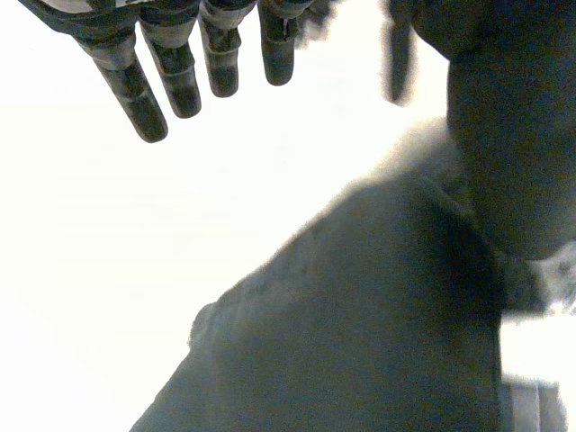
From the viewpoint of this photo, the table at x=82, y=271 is 0.600 m away.
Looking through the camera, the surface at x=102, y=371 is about 0.593 m away.
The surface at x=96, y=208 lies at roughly 0.631 m from the camera.
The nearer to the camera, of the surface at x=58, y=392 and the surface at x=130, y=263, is the surface at x=58, y=392.
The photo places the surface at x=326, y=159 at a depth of 0.694 m.
